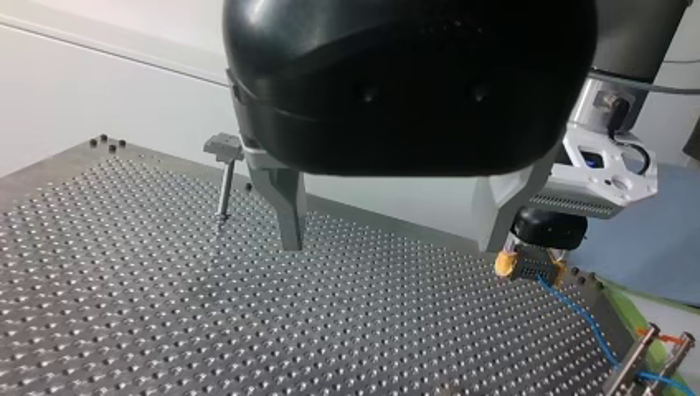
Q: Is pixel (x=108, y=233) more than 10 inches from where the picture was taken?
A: Yes.
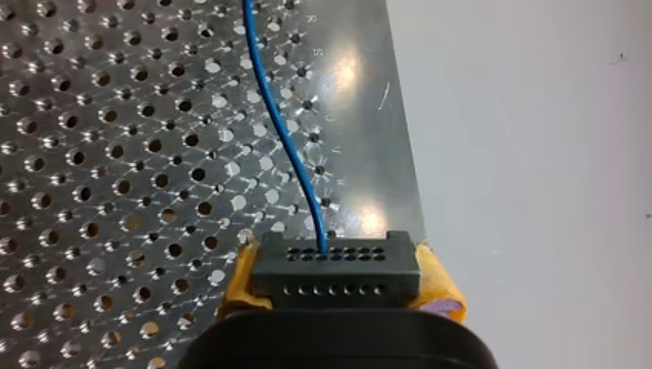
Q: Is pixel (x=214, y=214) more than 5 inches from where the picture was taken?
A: Yes.
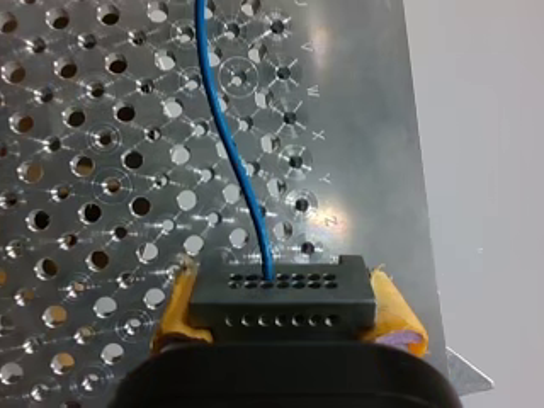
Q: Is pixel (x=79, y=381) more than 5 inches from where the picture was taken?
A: Yes.
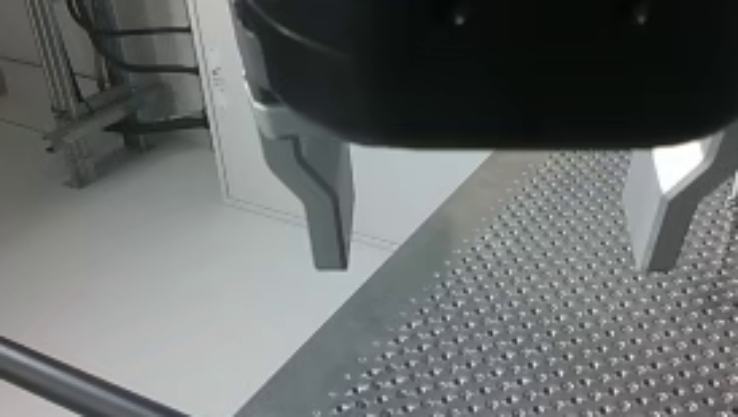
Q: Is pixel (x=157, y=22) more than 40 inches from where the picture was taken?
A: Yes.
